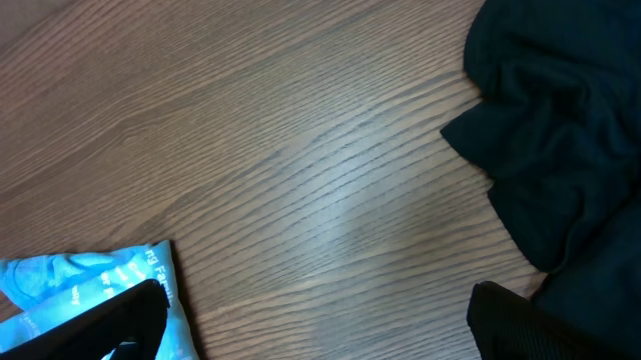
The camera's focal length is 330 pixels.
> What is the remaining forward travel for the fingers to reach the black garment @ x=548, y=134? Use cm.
about 17 cm
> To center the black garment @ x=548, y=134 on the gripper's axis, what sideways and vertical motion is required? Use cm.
17 cm to the right and 0 cm up
